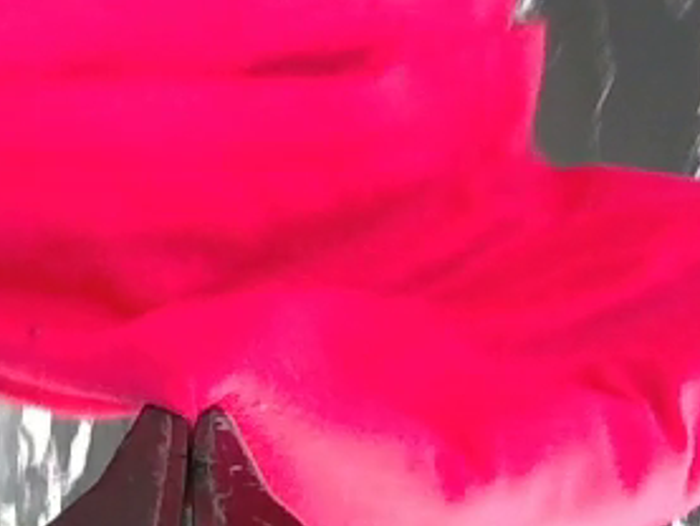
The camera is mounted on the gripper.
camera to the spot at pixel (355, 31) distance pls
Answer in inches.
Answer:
11.9 in
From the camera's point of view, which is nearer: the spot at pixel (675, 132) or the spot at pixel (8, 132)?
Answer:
the spot at pixel (8, 132)
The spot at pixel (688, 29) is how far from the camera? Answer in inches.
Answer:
15.8 in
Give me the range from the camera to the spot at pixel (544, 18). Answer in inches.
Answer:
14.1 in
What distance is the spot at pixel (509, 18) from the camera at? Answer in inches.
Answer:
13.5 in
